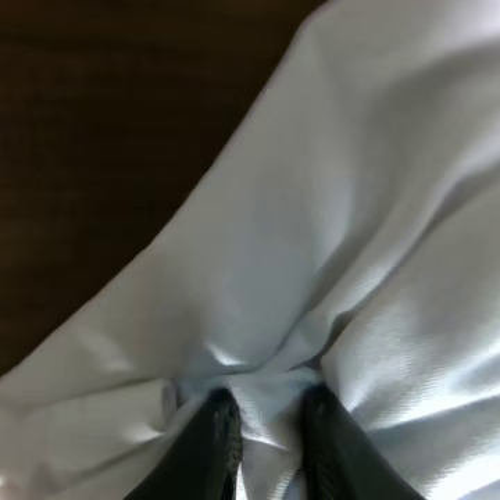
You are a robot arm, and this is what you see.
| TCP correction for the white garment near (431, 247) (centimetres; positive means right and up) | [+3, +3] |
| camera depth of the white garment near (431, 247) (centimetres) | 10 |
